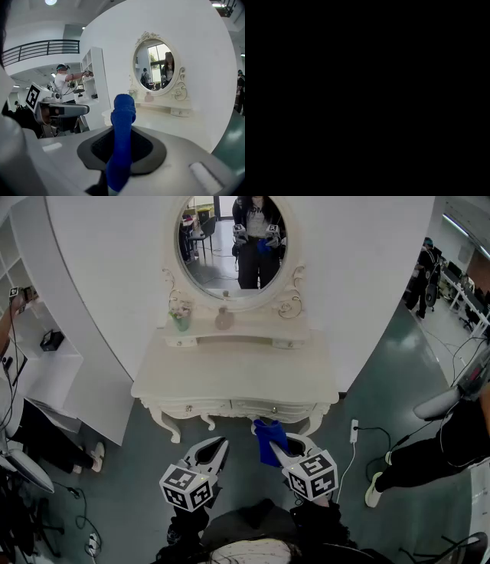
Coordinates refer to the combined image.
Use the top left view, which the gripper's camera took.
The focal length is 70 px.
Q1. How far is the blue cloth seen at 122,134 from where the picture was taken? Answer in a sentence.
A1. The depth is 80 mm.

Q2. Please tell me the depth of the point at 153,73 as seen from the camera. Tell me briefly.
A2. Roughly 653 mm from the viewpoint.

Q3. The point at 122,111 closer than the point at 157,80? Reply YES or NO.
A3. YES.

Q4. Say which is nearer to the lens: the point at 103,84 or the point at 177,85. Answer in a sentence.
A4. That's the point at 177,85.

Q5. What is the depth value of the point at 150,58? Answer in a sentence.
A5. It's about 610 mm away.

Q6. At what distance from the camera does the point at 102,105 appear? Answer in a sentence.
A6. It's about 1351 mm away.

